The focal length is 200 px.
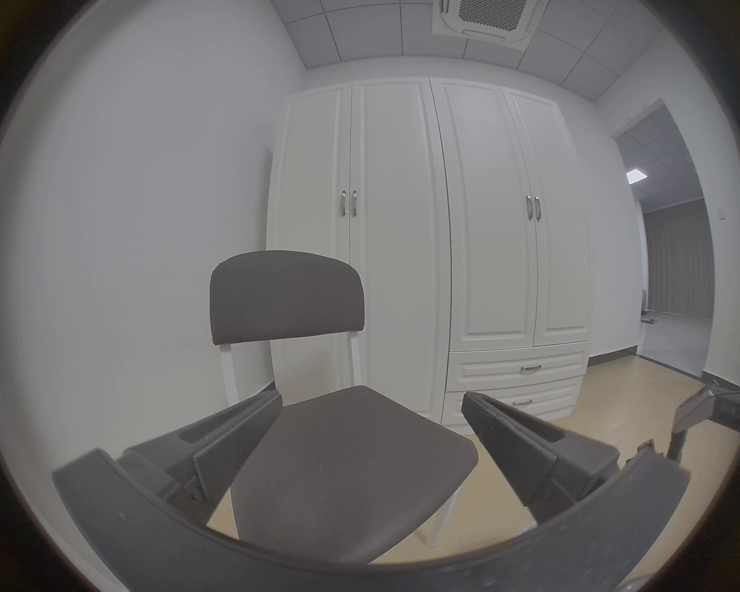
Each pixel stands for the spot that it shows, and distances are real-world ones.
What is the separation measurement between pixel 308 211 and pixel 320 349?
599 millimetres

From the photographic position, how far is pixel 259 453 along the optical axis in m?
0.260

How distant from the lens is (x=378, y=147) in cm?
73.8

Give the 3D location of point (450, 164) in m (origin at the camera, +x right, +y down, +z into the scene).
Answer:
(0.335, -0.553, 0.705)

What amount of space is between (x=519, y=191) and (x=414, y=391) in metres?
0.977

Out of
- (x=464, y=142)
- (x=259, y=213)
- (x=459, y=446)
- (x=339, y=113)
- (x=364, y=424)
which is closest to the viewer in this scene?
(x=459, y=446)

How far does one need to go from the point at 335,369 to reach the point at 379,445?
55.4 centimetres

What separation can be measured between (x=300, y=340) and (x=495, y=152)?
120.2 cm

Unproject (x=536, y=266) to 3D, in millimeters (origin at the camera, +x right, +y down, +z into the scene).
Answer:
(706, -128, 688)

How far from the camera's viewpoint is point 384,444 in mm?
305

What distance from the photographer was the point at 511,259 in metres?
0.703

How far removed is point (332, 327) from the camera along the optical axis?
50.3 cm

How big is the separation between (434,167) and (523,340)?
2.697 feet

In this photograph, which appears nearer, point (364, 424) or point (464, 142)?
point (364, 424)

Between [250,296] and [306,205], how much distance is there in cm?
57.2

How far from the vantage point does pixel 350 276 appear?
1.795 feet

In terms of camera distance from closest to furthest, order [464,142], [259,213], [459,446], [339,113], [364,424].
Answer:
[459,446] → [364,424] → [464,142] → [339,113] → [259,213]

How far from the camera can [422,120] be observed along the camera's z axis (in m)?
0.700

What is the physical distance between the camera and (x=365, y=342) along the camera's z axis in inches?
31.73

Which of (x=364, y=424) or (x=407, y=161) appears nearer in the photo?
(x=364, y=424)

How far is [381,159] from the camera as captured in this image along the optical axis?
0.741m

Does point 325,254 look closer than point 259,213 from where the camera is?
Yes

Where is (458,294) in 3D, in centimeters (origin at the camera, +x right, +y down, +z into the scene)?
(34.6, -1.0, 74.3)
